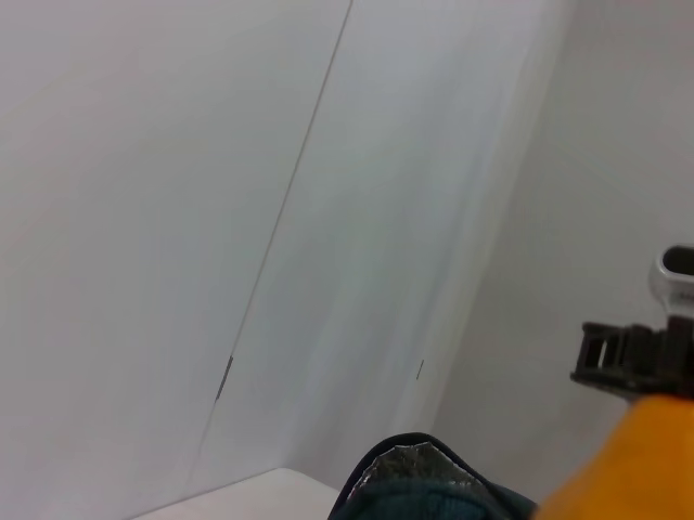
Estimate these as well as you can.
How far does the camera sit from the surface at column 401, row 288 in m? -> 1.029
Is the surface at column 82, row 203 further back in the scene than the surface at column 515, row 160? Answer yes or no. -> No
Now determine: the surface at column 24, row 140 or the surface at column 397, row 296, which is farther from the camera? -> surface at column 397, row 296
